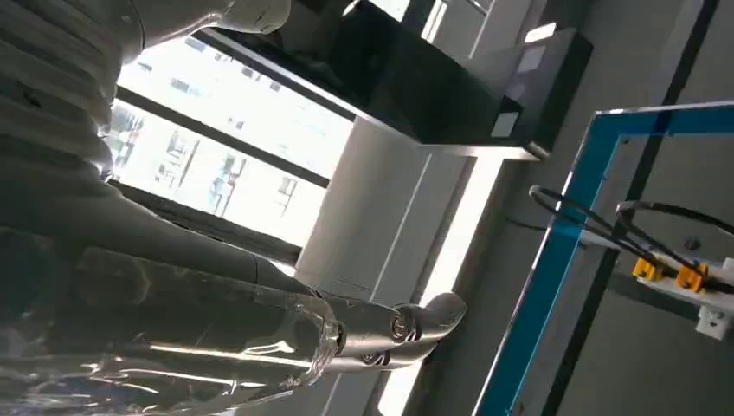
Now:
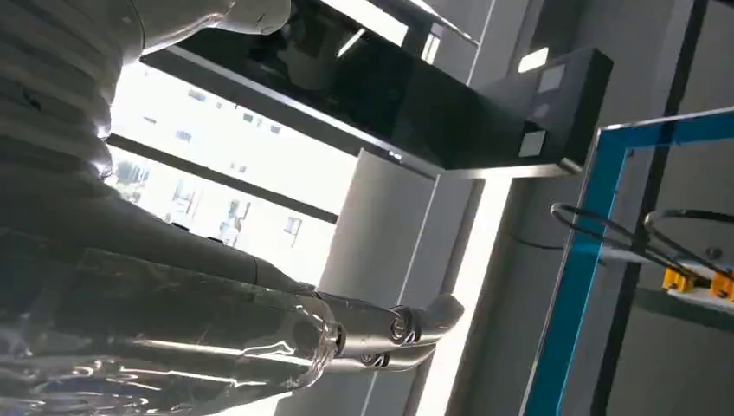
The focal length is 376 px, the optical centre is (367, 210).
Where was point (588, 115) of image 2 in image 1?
[560, 100]
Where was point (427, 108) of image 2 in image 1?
[409, 80]
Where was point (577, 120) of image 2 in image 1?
[549, 104]
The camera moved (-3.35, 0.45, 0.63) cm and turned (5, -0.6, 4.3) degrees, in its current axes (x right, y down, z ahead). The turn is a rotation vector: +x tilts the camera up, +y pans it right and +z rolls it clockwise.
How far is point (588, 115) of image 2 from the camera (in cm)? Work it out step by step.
In image 1: (560, 100)
Lens distortion: small
Corrected for the turn = (560, 100) rotated by (-5, 0.6, -4.3) degrees = (553, 120)
Shift in x = 553 − 588 = -35 px
Pixels from centre = 553 − 367 = 186 px
Depth = (focal length × move right − pixels from centre × move ahead) / shift = (376 × (-3.35) − 186 × 0.63) / (-35) = (-1259.6 − 117.18) / (-35) = -1376.78 / (-35) = 39.3 cm
